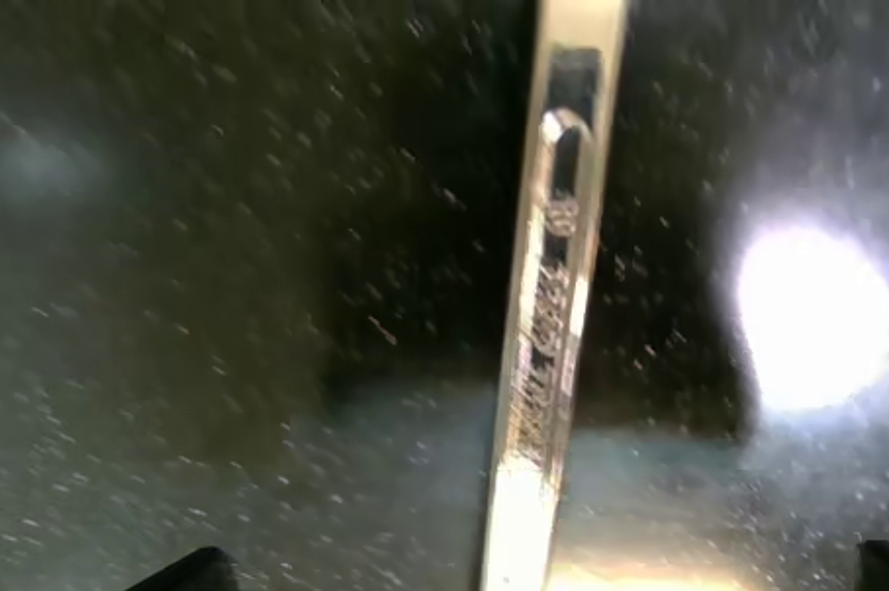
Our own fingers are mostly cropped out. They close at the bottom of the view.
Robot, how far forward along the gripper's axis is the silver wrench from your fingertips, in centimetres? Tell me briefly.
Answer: 2.4 centimeters along the approach axis.
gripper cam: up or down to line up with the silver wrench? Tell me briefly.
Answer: Needs to go up.
